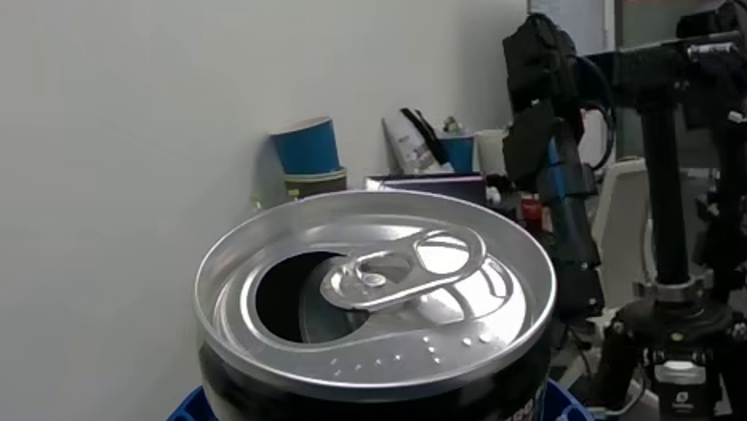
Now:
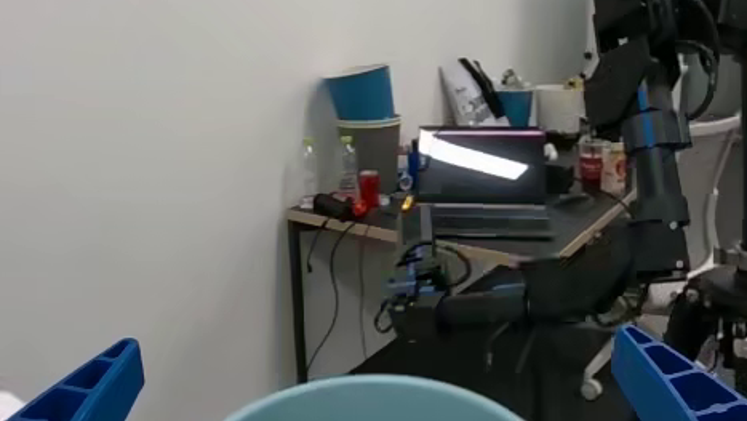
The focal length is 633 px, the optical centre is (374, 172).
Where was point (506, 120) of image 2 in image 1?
[449, 166]
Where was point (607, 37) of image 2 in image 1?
[520, 99]
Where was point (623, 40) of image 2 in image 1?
[535, 101]
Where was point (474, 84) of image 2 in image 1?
[416, 132]
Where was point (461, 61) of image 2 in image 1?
[403, 111]
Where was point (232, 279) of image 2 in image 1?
[185, 339]
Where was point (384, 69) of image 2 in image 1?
[328, 123]
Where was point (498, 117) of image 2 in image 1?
[442, 163]
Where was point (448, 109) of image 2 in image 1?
[393, 158]
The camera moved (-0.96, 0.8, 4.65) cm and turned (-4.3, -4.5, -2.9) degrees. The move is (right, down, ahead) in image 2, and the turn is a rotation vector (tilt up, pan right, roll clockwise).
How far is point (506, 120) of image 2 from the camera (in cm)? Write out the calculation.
Match in image 1: (449, 166)
Lens distortion: small
Without the rotation = (449, 166) rotated by (4.3, 4.5, 2.9) degrees = (502, 123)
Disparity in x = 502 − 506 = -4 px, too small to triangulate
Depth ≈ 258.6 cm
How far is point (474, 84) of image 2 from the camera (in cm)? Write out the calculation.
Match in image 1: (416, 132)
Lens distortion: small
Without the rotation = (416, 132) rotated by (4.3, 4.5, 2.9) degrees = (470, 87)
Disparity in x = 470 − 474 = -4 px, too small to triangulate
Depth ≈ 252.3 cm
